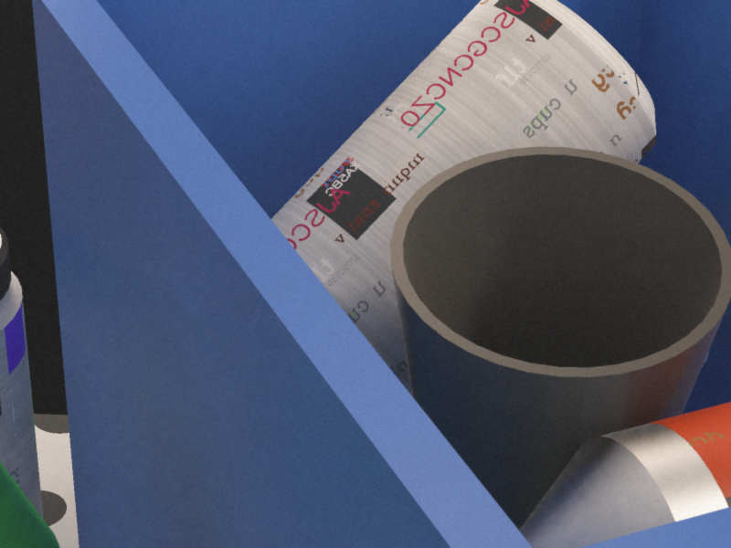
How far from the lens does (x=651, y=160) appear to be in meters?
0.733

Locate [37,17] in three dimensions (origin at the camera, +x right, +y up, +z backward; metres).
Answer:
(-0.091, 0.071, -0.651)

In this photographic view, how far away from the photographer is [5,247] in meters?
0.735

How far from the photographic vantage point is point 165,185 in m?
0.562

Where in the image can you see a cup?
[553,299]

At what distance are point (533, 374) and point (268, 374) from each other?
0.192 feet

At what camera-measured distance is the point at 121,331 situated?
0.635 m

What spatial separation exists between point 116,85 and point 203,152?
0.144 ft

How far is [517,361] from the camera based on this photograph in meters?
0.521

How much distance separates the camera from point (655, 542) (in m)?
0.431

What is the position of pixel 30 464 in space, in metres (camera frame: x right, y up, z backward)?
(-0.109, -0.062, -0.767)

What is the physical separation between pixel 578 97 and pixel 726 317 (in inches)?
5.00

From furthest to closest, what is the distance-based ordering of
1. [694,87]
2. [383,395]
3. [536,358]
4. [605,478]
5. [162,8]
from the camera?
[694,87] > [162,8] > [536,358] > [605,478] > [383,395]

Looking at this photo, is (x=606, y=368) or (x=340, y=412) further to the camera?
(x=606, y=368)

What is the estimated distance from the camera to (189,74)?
2.188 feet

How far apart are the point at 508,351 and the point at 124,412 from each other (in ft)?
0.375

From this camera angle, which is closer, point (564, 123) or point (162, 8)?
point (564, 123)

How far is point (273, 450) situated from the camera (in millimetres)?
523
